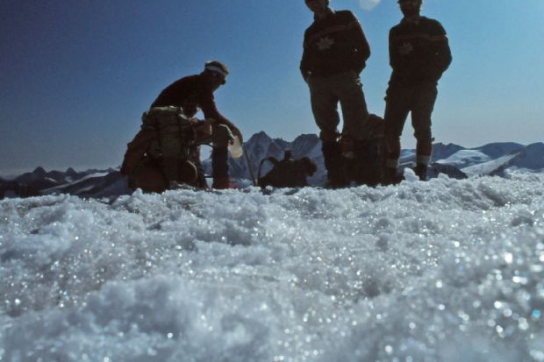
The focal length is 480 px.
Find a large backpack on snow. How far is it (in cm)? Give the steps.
Position in the image: (161, 151)
Opposite edges: (145, 190), (179, 107)
Span in the image = √((179 − 145)² + (190 − 107)²) = 90 px
Physical span ≈ 62.2 cm
Depth = focal length × physical span ÷ span in the image = 480 × 62.2 ÷ 90 = 331.7 cm
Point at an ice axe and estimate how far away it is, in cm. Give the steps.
Position in the image: (239, 151)
Opposite edges: (233, 136), (256, 184)
Span in the image = √((256 − 233)² + (184 − 136)²) = 53 px
Physical span ≈ 47.2 cm
Depth = focal length × physical span ÷ span in the image = 480 × 47.2 ÷ 53 = 427.5 cm
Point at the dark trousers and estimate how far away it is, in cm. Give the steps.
Position in the image: (418, 119)
Opposite edges: (395, 167), (414, 86)
Span in the image = √((414 − 395)² + (167 − 86)²) = 83 px
Physical span ≈ 71.4 cm
Depth = focal length × physical span ÷ span in the image = 480 × 71.4 ÷ 83 = 412.9 cm
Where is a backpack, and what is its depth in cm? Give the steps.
Position in the image: (287, 172)
Opposite edges: (257, 180), (317, 167)
Span in the image = √((317 − 257)² + (180 − 167)²) = 61 px
Physical span ≈ 62.2 cm
Depth = focal length × physical span ÷ span in the image = 480 × 62.2 ÷ 61 = 489.4 cm
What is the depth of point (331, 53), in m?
4.031
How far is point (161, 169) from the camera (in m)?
3.312
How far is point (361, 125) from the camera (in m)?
4.155
